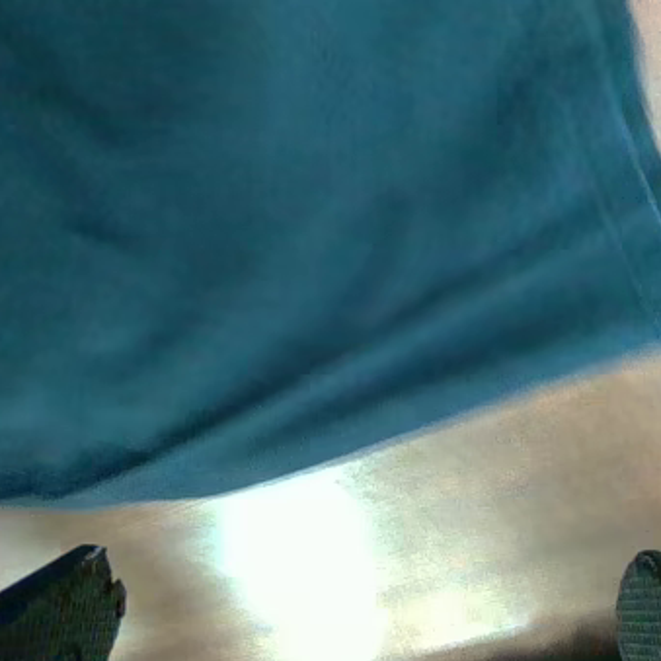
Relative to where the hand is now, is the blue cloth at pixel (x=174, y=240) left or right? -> left
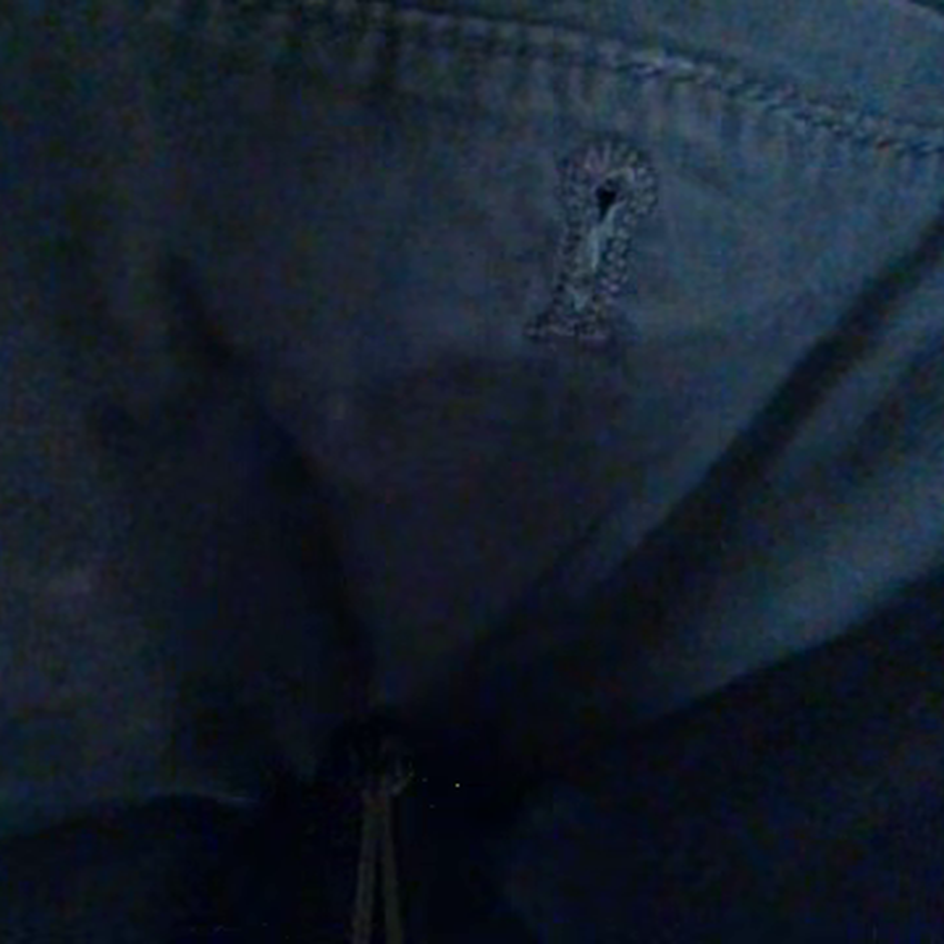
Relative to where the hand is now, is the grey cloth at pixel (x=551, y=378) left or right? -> right
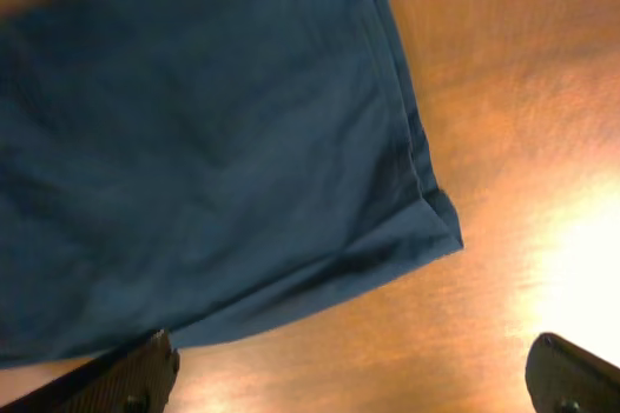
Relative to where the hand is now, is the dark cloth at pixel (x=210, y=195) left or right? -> left
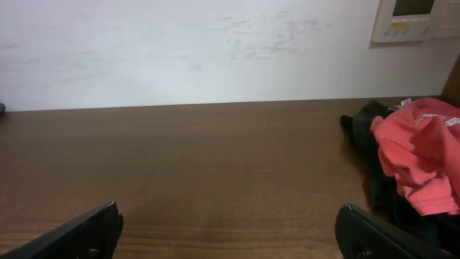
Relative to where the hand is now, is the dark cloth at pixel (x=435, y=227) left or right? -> right
